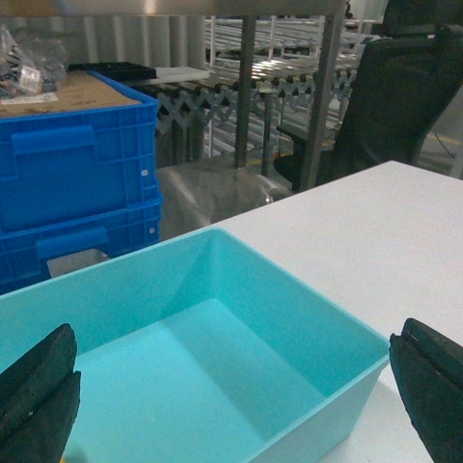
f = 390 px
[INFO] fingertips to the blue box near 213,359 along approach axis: 21.5 centimetres
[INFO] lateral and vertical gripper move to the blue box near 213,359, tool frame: 0.1 centimetres to the right, 24.6 centimetres down
